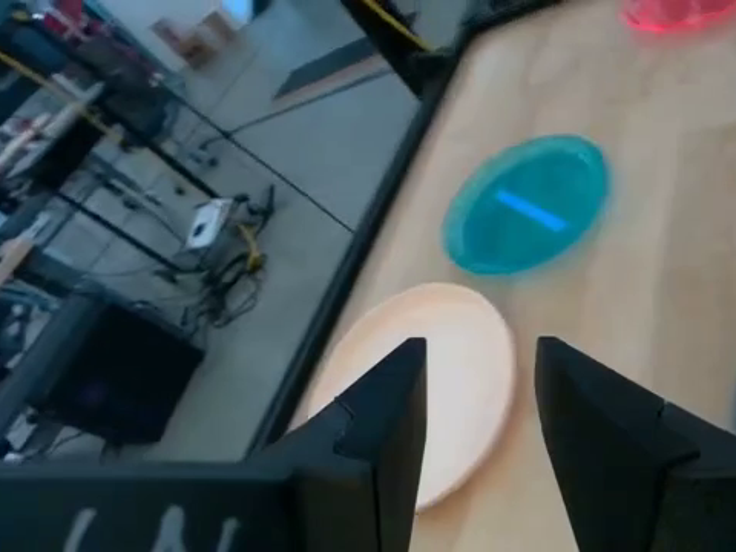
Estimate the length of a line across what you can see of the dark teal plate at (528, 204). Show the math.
True size ~ 15.5 cm
Opposite edges: (445, 246), (606, 166)
Size in pixels = sqrt((606 - 445)**2 + (246 - 166)**2) = 180 px
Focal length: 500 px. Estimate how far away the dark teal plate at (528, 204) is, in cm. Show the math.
Depth = focal length * true size / size in pixels = 500 * 15.5 / 180 = 43.1 cm
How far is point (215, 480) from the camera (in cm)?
3.5
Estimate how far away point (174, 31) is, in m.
5.14
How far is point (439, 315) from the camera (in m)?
0.43
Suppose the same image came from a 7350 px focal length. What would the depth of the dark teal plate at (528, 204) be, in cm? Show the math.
Depth = focal length * true size / size in pixels = 7350 * 15.5 / 180 = 632.9 cm
